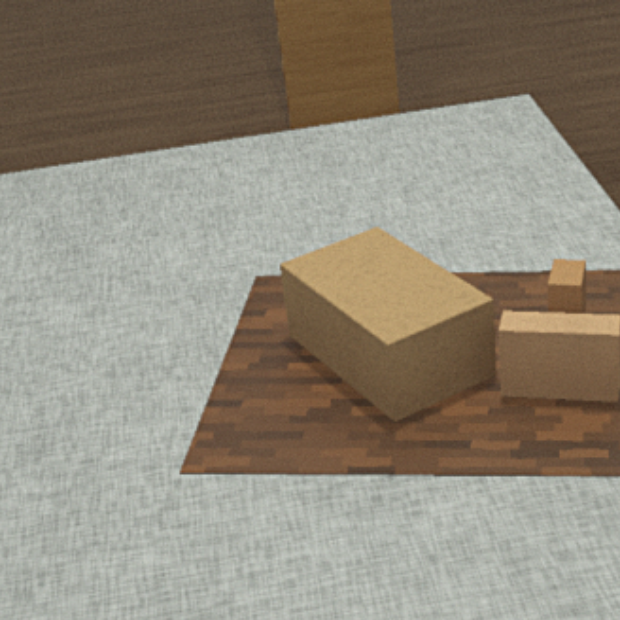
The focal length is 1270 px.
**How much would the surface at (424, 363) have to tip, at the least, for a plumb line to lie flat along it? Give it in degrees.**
0 degrees.

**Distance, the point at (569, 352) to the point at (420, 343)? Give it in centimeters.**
10.7 cm.

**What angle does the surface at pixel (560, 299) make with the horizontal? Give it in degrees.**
90 degrees.

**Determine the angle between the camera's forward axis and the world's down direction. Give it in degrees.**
59 degrees.

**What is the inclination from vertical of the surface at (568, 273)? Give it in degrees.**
90 degrees.

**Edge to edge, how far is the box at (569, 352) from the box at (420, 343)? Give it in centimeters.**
0.7 cm.

